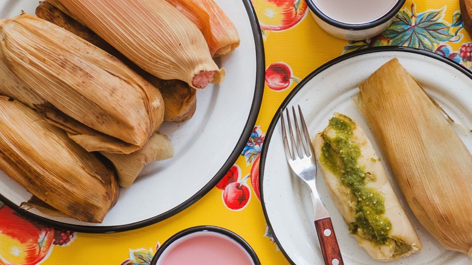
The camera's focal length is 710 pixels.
What is the maximum extent of the metal fork tines at pixel (302, 157)?
~10.3 cm

Before I do anything, I need to know how wide the metal fork tines at pixel (302, 157) is.
~2.4 cm

What's the distance from my viewpoint to the metal fork tines at pixel (302, 157)?
~64.2 cm

